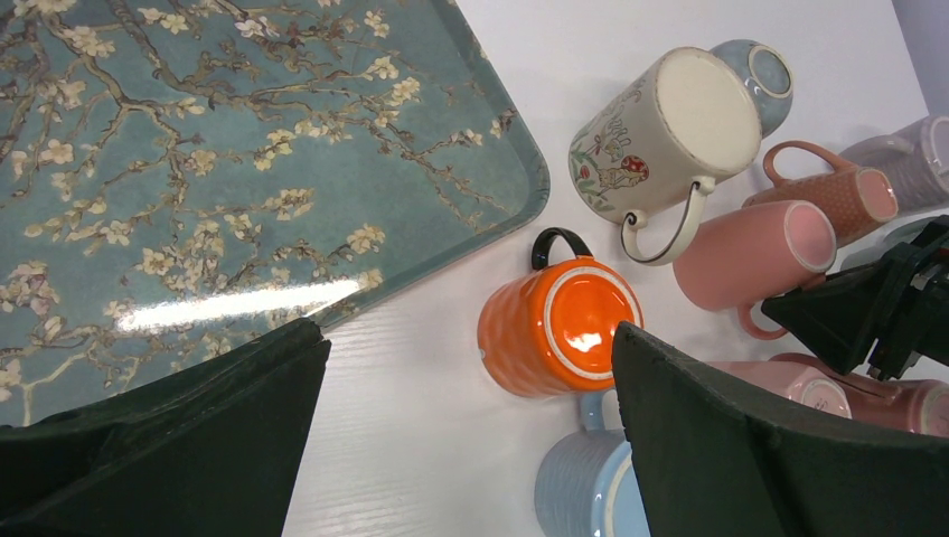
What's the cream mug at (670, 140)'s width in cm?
9.7
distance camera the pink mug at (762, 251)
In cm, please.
36.8
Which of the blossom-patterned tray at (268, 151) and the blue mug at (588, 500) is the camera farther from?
blossom-patterned tray
